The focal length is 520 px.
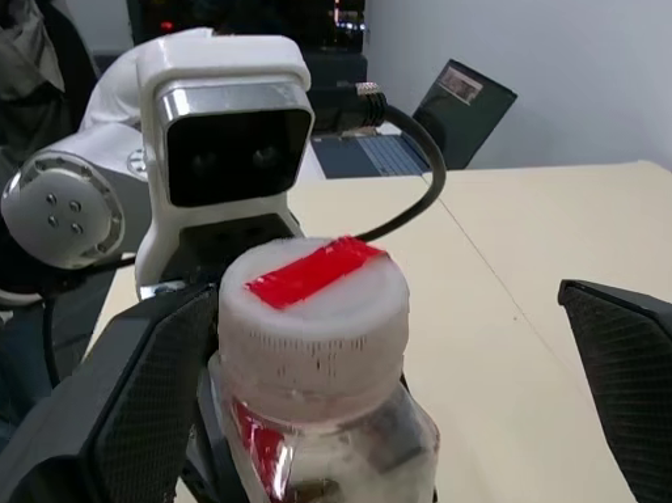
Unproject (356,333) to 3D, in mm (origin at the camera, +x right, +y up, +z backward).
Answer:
(4, -14, -89)

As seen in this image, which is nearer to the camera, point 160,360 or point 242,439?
point 160,360

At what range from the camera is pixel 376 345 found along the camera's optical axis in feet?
0.299

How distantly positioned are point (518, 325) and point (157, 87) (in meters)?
0.379

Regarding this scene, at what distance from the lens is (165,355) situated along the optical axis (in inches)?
2.99

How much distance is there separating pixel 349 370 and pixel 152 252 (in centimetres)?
8.7

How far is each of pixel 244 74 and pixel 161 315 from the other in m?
0.073

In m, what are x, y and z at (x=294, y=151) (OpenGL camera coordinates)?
(-0.011, 0.027, -0.142)

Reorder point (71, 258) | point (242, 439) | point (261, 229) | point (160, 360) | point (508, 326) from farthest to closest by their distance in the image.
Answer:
1. point (508, 326)
2. point (71, 258)
3. point (261, 229)
4. point (242, 439)
5. point (160, 360)

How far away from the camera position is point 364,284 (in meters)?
0.097

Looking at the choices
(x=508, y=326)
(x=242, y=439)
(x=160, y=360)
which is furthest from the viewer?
(x=508, y=326)

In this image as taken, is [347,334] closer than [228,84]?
Yes

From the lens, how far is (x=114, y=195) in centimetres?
21.9

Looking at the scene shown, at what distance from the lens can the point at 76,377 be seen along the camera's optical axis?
2.64 inches

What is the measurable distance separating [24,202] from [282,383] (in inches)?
7.27

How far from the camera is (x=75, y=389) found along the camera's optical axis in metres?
0.065

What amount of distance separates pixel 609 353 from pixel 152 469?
0.074 metres

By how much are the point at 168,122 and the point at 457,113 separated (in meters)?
0.973

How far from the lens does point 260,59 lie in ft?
0.424

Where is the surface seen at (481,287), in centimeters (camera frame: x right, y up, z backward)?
(13.4, -3.3, -47.6)

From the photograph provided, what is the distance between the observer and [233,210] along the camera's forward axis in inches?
6.04

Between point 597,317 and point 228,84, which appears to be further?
point 228,84

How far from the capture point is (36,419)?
0.200 feet
